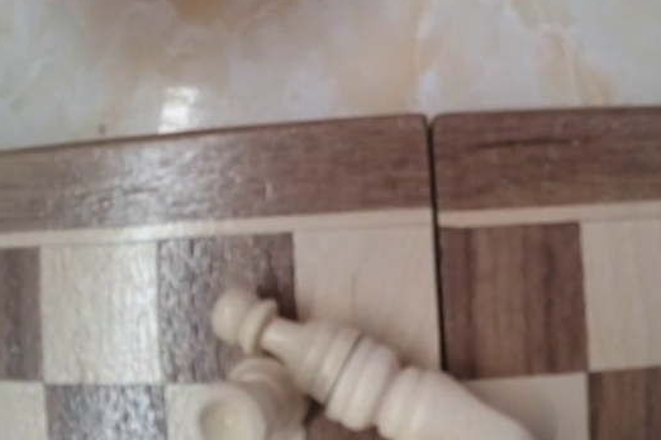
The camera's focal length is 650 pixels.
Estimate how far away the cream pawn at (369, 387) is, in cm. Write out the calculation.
True span: about 1.6 cm
Endpoints: (350, 427), (389, 348)
Span in the image = sqrt((389 - 350)^2 + (427 - 348)^2) = 88 px
Depth = focal length * true span / span in the image = 650 * 1.6 / 88 = 11.8 cm
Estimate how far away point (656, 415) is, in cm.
12.4
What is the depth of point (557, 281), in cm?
12.8
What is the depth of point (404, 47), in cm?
16.0
